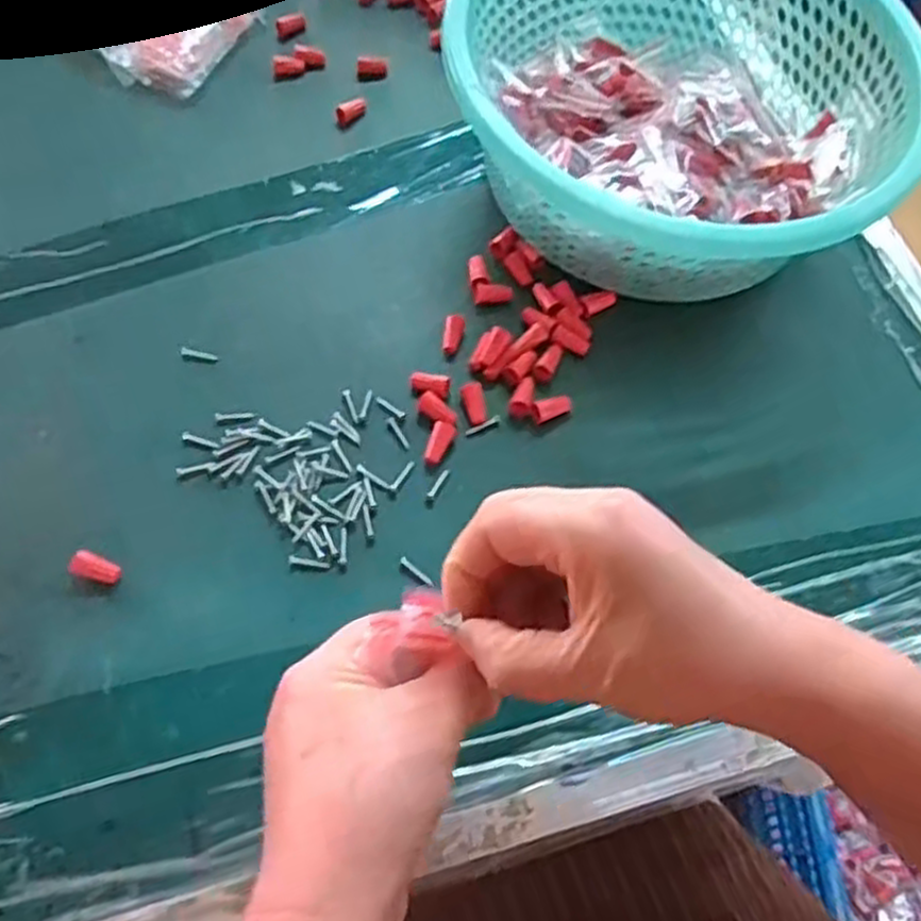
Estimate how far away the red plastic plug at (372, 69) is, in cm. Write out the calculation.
Edges: (356, 69), (388, 69)
True span ≈ 2.4 cm
Span in the image = 388 - 356 = 32 px
Focal length ≈ 830 px
Depth = focal length * true span / span in the image = 830 * 2.4 / 32 = 62.2 cm
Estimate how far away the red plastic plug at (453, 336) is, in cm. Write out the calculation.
Edges: (456, 314), (450, 357)
True span ≈ 2.6 cm
Span in the image = sqrt((456 - 450)^2 + (357 - 314)^2) = 43 px
Depth = focal length * true span / span in the image = 830 * 2.6 / 43 = 50.2 cm
